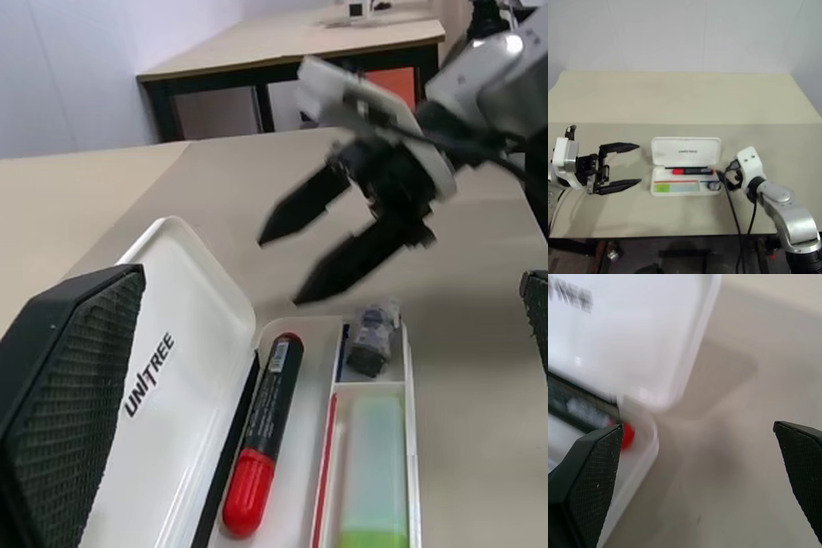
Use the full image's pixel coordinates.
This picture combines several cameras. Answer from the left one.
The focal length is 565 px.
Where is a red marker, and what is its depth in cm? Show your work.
Position in the image: (262, 428)
Opposite edges: (246, 430), (281, 440)
Size in pixels = sqrt((281 - 246)^2 + (440 - 430)^2) = 36 px
True size: about 1.6 cm
Distance from the camera = focal length * true size / size in pixels = 565 * 1.6 / 36 = 25.1 cm
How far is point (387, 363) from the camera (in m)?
0.295
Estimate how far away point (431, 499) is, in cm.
22.2
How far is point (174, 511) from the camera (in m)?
0.225
